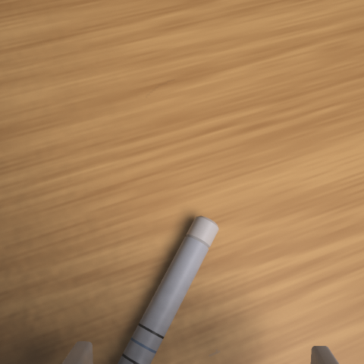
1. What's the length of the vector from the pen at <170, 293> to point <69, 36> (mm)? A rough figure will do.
114
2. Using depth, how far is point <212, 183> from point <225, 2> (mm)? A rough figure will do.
88
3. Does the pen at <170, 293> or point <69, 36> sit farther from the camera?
point <69, 36>
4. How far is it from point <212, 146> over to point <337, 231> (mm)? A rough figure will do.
62
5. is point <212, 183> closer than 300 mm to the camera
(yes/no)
Yes
